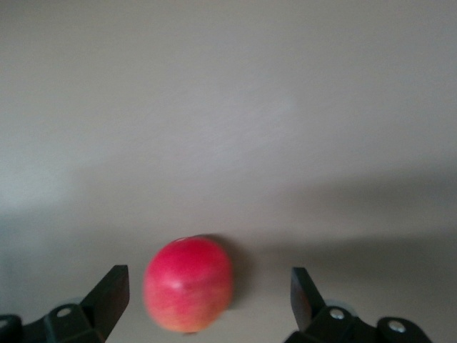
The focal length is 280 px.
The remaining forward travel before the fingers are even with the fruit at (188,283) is 4 cm.
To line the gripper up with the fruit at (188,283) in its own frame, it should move 2 cm to the left and 3 cm down.
